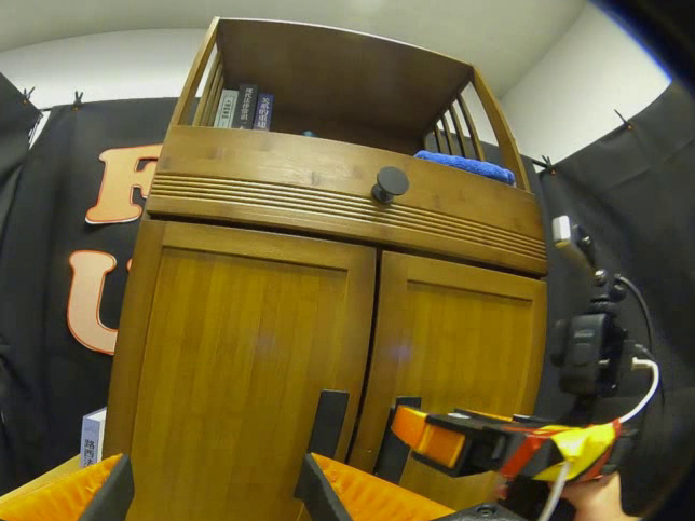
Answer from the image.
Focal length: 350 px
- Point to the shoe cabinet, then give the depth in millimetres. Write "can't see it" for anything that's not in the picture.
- 331,209, 416 mm
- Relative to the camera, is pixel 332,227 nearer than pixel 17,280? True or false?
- True.
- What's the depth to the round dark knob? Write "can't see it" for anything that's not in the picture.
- 402 mm.
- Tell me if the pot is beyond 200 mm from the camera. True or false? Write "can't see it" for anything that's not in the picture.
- can't see it
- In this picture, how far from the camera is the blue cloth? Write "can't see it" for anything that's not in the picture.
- 529 mm.
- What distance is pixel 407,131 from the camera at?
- 965 mm.
